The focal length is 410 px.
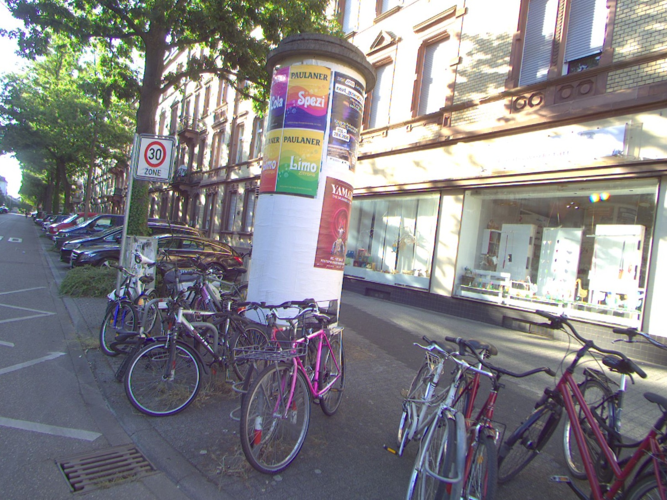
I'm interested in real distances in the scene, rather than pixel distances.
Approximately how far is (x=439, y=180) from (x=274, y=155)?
22.3ft

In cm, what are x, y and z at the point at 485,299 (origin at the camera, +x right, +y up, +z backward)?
(367, -116, -993)

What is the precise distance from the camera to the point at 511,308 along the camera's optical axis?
9.33 m

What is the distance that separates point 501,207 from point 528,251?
208 centimetres

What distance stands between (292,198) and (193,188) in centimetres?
2545

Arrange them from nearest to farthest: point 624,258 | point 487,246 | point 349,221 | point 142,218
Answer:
point 349,221 → point 624,258 → point 142,218 → point 487,246

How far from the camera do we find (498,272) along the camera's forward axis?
10577 millimetres

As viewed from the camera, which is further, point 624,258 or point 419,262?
point 419,262

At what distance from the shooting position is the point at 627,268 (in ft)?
27.2

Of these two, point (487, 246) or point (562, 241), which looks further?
point (487, 246)

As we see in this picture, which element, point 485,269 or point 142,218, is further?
point 485,269

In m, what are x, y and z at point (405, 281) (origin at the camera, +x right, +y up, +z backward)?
(2.11, -0.88, -12.00)

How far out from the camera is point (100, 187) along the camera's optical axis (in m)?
69.5

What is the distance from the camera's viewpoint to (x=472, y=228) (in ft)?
35.9

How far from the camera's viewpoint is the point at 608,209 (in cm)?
1159

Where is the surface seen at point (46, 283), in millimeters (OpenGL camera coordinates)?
(-6963, -787, -9877)

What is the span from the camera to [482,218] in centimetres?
1123

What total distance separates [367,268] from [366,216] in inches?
76.6

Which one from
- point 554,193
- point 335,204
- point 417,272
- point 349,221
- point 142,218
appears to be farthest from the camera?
point 417,272

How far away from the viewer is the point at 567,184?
8.67 metres

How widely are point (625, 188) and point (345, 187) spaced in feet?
19.5

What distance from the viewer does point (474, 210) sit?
1093cm

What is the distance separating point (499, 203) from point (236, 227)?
48.2ft
